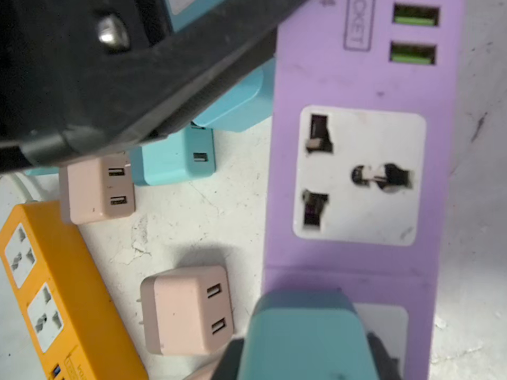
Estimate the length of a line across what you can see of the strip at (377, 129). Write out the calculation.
Real span ≈ 4.7 cm
Edges: (272, 118), (452, 137)
Span in the image = √((452 - 272)² + (137 - 118)²) = 181 px
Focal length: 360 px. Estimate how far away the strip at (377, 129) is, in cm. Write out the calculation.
Distance = focal length × real span / span in the image = 360 × 4.7 / 181 = 9.3 cm
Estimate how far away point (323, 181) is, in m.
0.094
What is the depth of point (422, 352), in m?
0.096
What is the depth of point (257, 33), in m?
0.084
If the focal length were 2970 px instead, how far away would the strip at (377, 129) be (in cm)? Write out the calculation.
Distance = focal length × real span / span in the image = 2970 × 4.7 / 181 = 77.1 cm
